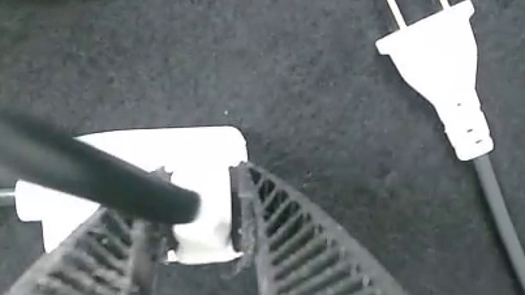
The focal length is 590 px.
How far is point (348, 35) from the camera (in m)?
0.161
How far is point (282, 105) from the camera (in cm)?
16.0
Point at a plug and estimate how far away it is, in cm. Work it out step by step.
Pixel: (433, 52)
Endpoints: (397, 65), (477, 53)
Size in pixels = sqrt((477 - 397)^2 + (65 - 53)^2) = 81 px
Actual size: about 2.1 cm
Depth = focal length * actual size / size in pixels = 590 * 2.1 / 81 = 15.3 cm
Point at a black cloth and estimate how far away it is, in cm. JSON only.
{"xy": [253, 39], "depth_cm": 16.0}
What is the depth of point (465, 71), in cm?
15.6
